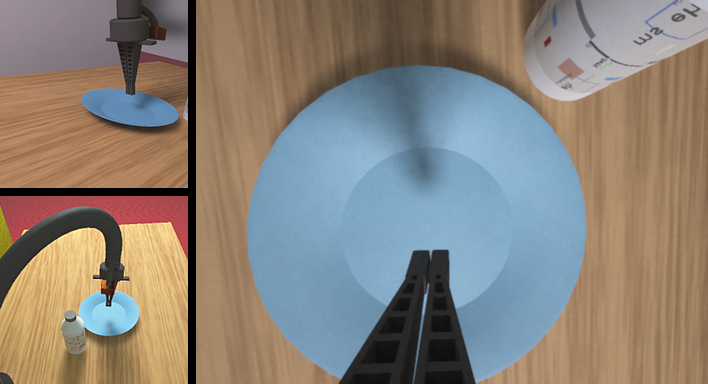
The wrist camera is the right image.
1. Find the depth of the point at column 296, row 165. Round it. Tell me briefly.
Estimated at 0.12 meters.
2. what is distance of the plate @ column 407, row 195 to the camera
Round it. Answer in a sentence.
It's 0.14 meters away.
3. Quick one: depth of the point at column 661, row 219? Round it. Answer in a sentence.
It's 0.17 meters away.
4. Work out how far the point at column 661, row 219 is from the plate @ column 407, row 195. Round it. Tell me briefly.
Looks like 0.19 meters.
